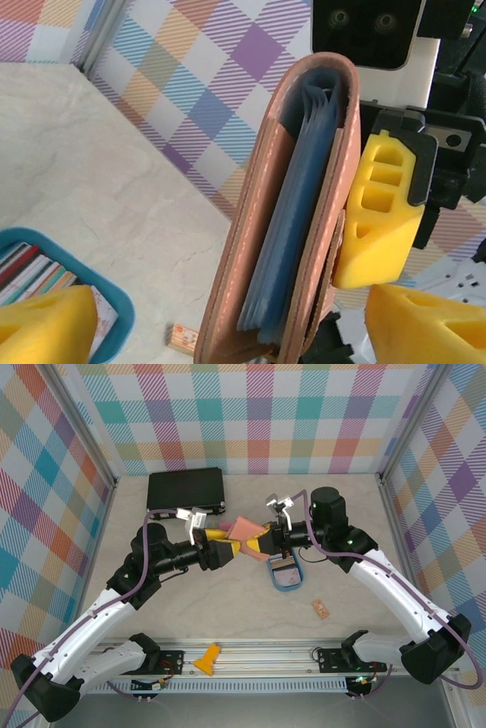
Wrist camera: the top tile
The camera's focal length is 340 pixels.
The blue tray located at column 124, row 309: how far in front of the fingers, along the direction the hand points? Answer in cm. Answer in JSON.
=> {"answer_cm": 23.9}
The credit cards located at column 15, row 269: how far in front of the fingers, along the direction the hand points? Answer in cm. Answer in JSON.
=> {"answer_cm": 22.7}
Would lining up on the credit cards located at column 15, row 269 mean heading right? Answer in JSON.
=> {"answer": false}
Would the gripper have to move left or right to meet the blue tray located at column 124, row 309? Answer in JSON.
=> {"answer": "left"}
